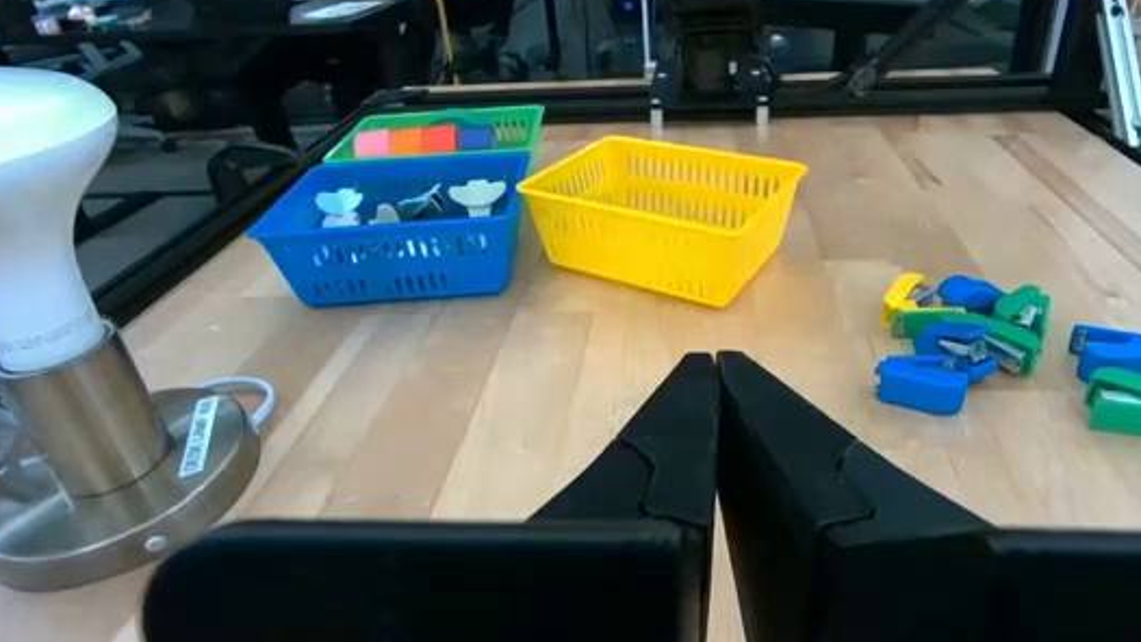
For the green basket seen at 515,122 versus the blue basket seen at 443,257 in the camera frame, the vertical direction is up.
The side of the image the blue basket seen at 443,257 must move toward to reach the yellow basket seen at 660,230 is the right.
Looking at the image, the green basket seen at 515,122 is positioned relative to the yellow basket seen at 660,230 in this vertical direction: up.
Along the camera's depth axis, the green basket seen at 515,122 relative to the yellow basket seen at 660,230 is farther.
